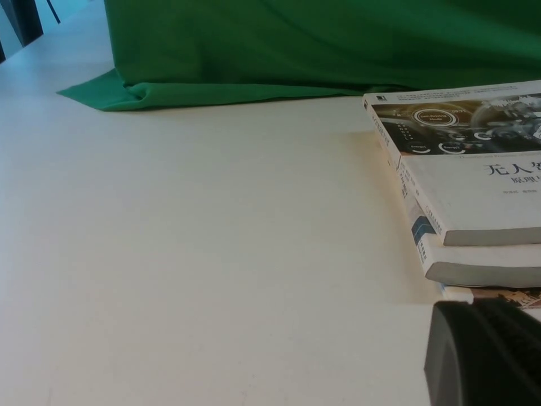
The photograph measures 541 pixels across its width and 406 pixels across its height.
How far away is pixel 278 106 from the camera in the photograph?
0.597 m

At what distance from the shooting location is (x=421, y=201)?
36.6 cm

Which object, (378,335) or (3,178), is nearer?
(378,335)

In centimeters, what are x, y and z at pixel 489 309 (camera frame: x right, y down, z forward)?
(4.7, 2.3, 10.9)

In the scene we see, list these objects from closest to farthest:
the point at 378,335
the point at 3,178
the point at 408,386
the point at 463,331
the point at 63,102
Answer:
1. the point at 463,331
2. the point at 408,386
3. the point at 378,335
4. the point at 3,178
5. the point at 63,102

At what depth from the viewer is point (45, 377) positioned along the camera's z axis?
11.39 inches

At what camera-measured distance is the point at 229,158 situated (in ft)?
1.628

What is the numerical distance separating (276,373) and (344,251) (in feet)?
0.391

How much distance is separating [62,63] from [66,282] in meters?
0.467

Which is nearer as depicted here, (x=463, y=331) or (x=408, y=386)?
(x=463, y=331)

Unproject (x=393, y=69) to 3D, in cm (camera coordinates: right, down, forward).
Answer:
(14.6, -15.9, 61.0)

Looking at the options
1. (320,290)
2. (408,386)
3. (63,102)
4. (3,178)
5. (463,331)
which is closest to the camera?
(463,331)

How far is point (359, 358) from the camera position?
0.976 ft

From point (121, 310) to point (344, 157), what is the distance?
263 mm

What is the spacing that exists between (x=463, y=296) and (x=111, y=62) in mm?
585

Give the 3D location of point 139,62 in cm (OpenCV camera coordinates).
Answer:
(-15.1, -16.3, 59.4)

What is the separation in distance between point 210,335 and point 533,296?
208 millimetres

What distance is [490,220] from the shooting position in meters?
0.341

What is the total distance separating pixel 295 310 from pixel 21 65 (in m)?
0.584

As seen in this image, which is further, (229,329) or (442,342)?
(229,329)

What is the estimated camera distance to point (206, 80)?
2.008 feet

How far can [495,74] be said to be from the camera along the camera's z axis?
0.597 meters

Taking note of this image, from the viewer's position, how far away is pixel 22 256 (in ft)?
1.233
